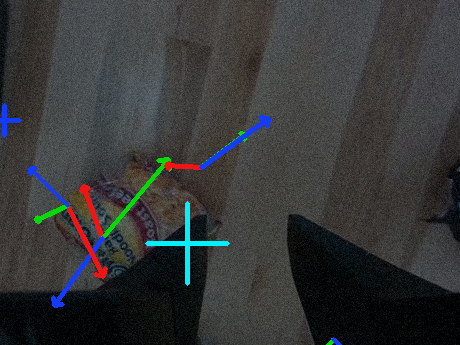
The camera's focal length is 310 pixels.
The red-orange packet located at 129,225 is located 15 cm from the end effector's fingertips.
